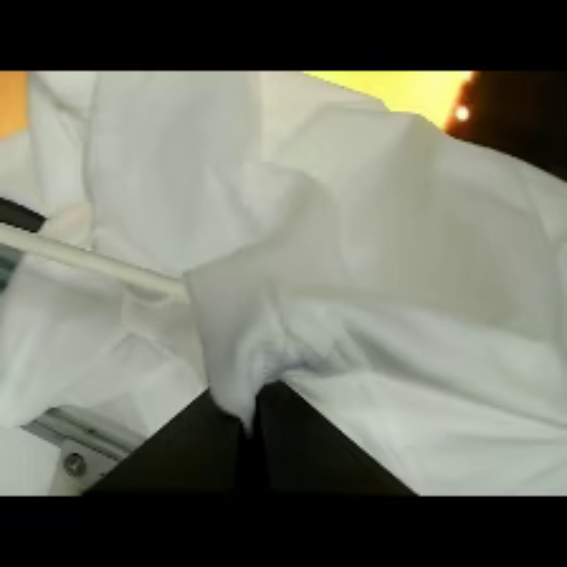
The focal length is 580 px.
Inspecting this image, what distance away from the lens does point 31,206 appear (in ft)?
1.50

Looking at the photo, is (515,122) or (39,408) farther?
(39,408)

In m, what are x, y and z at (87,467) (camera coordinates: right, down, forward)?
(-0.136, 0.131, 0.497)

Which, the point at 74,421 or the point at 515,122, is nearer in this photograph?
the point at 515,122

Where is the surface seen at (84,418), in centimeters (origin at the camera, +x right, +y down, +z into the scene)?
(-13.9, 9.0, 49.9)

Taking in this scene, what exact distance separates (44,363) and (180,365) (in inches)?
4.70

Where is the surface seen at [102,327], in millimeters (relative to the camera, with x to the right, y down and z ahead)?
(-115, 11, 463)

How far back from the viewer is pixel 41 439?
0.52 metres

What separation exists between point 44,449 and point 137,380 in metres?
0.12

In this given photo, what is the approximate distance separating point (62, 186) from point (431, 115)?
26.5cm

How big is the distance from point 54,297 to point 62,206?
0.08m

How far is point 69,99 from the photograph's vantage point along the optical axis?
0.40 metres

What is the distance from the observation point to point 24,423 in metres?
0.51

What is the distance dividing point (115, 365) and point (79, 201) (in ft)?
0.44

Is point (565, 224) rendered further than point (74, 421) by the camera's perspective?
No

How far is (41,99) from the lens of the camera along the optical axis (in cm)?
41.4

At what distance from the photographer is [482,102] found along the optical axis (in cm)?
35.1

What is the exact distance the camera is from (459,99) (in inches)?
13.91

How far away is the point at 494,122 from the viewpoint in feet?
1.15

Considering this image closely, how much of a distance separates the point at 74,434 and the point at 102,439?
0.092ft

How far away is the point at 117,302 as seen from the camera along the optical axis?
0.46 meters
